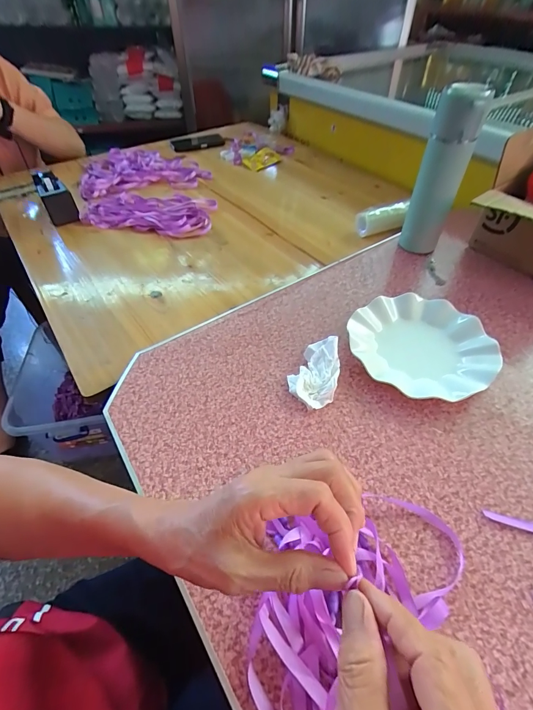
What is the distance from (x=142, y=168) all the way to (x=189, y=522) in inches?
38.84

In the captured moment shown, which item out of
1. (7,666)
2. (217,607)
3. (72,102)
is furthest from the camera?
(72,102)

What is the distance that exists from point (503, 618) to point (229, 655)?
0.23 m

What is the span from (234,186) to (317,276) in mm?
493

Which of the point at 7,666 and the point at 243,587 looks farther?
the point at 7,666

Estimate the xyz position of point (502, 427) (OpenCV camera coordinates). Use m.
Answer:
(0.272, 0.083, 0.396)

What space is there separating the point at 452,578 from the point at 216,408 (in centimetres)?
28.7

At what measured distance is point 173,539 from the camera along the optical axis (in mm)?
224

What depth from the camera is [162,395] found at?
1.439 ft

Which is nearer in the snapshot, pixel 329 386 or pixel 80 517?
pixel 80 517

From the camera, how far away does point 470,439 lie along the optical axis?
1.268ft

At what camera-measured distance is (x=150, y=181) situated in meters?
0.90

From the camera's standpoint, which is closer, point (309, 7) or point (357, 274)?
point (357, 274)

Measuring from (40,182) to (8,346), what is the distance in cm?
105.2

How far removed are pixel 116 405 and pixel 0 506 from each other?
16.1 cm

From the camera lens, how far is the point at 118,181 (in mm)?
905

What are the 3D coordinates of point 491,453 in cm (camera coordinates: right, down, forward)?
(24.6, 10.7, 37.6)

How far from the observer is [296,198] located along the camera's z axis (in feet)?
2.99

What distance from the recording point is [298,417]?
0.41 m

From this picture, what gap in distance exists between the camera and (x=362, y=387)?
43.8 cm

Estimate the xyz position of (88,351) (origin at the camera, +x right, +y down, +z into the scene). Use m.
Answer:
(-0.681, -0.015, 1.318)

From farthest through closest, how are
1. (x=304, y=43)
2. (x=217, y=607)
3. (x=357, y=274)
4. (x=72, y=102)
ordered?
(x=72, y=102) → (x=304, y=43) → (x=357, y=274) → (x=217, y=607)

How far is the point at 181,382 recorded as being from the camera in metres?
0.45
